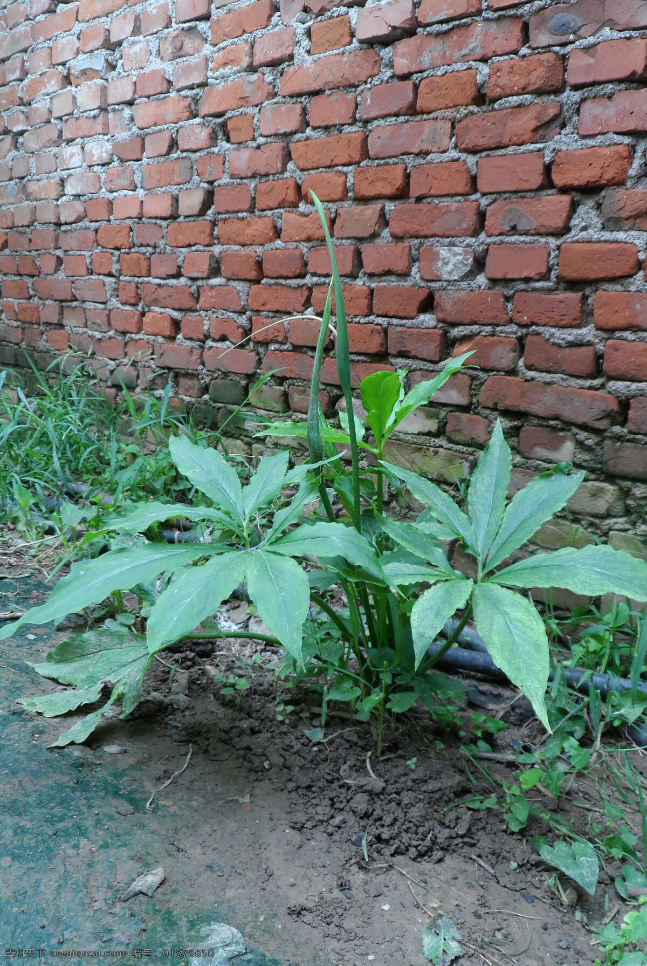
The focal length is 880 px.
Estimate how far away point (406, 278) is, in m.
1.562
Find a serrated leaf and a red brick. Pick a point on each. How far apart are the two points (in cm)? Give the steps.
Serrated leaf: at (489, 490), depth ~ 109.5 cm
Red brick: at (550, 401), depth ~ 142.6 cm
Gap across the image ~ 21.4 cm
Depth gap = 142.6 - 109.5 = 33.1 cm
Straight-line distance = sqrt(gap across the image**2 + depth gap**2) = sqrt(21.4**2 + 33.1**2) = 39.4 cm
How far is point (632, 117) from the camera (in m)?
1.268
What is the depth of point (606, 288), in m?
1.340
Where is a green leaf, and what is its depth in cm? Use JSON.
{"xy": [515, 642], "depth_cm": 91.3}
